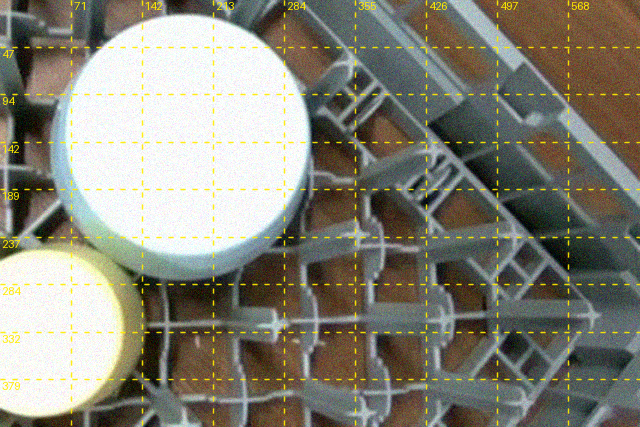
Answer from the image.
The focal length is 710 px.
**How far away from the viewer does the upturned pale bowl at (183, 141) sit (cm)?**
28.5 centimeters, roughly.

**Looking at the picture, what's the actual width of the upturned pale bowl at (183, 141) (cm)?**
That'd be about 10.7 centimeters.

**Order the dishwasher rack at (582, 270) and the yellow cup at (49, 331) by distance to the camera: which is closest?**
The yellow cup, by the look of it.

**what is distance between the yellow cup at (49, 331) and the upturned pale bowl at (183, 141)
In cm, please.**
Looks like 9.1 centimeters.

